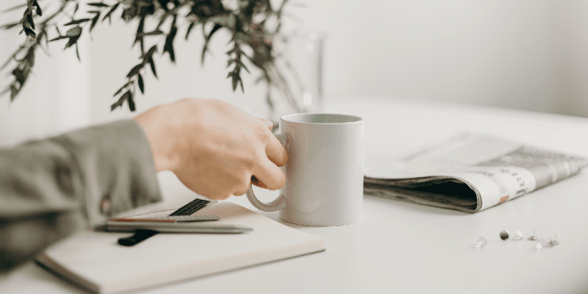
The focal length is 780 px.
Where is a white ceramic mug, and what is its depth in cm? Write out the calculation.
Position in the image: (320, 170)
Edge pixels: (311, 225), (329, 114)
Span in pixels = √((329 − 311)² + (225 − 114)²) = 112 px
Actual span ≈ 10.6 cm
Distance from the camera = focal length × actual span / span in pixels = 780 × 10.6 / 112 = 73.8 cm
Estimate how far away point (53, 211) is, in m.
0.593
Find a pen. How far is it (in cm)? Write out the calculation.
Position in the image: (175, 228)
Edge pixels: (107, 226), (252, 229)
Span in pixels = √((252 − 107)² + (229 − 226)²) = 145 px
Actual span ≈ 12.7 cm
Distance from the camera = focal length × actual span / span in pixels = 780 × 12.7 / 145 = 68.3 cm
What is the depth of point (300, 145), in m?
0.740
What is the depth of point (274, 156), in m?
0.734
